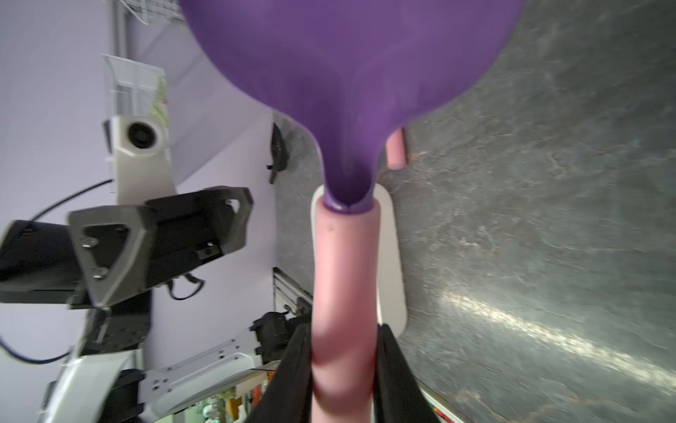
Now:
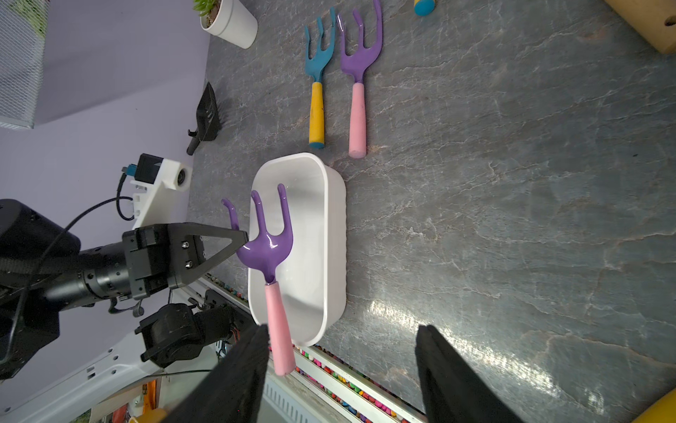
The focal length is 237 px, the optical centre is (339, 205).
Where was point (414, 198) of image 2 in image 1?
[463, 205]
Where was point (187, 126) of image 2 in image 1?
[266, 161]
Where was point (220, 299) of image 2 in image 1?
[308, 307]
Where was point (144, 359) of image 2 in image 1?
[257, 352]
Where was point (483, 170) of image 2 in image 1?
[542, 164]
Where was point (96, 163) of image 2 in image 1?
hidden
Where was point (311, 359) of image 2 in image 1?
hidden
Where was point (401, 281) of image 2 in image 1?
[459, 296]
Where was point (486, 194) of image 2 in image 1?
[550, 193]
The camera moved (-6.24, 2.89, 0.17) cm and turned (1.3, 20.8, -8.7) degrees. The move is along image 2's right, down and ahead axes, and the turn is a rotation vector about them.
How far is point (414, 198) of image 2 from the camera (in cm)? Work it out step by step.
Same point in image 1: (463, 205)
Lens distortion: small
With the camera's turn undone = (463, 205) rotated by (-1.3, -20.8, 8.7) degrees = (366, 221)
Shift in x = 366 - 414 = -48 px
Pixels from centre = 366 - 339 = 27 px
Depth = (focal length × move right - pixels from centre × move ahead) / shift = (237 × (-6.24) - 27 × 0.17) / (-48) = (-1478.88 - 4.59) / (-48) = -1483.47 / (-48) = 30.9 cm
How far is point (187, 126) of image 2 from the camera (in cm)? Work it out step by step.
Same point in image 1: (266, 161)
Lens distortion: small
With the camera's turn undone = (266, 161) rotated by (-1.3, -20.8, 8.7) degrees = (165, 138)
Shift in x = 165 - 187 = -22 px
Pixels from centre = 165 - 339 = -174 px
Depth = (focal length × move right - pixels from centre × move ahead) / shift = (237 × (-6.24) - (-174) × 0.17) / (-22) = (-1478.88 - (-29.58)) / (-22) = -1449.3 / (-22) = 65.9 cm
